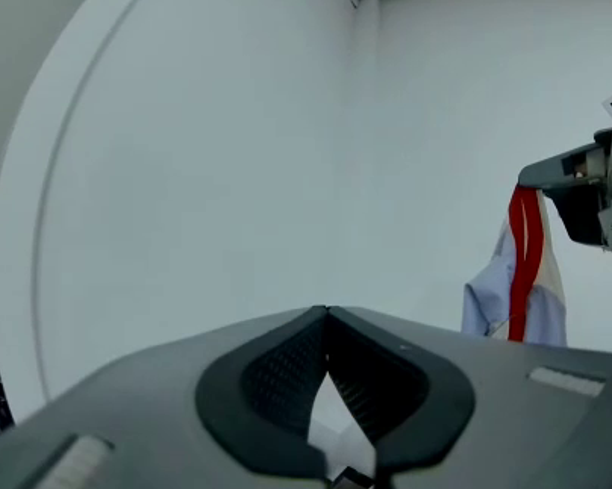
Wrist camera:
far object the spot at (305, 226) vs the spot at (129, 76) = spot at (305, 226)
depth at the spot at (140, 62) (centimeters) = 36
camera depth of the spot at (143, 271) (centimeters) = 48
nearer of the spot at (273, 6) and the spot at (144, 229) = spot at (144, 229)
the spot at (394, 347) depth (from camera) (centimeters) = 8
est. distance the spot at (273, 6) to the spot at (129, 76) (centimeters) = 60
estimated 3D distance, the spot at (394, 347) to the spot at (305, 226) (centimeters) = 80
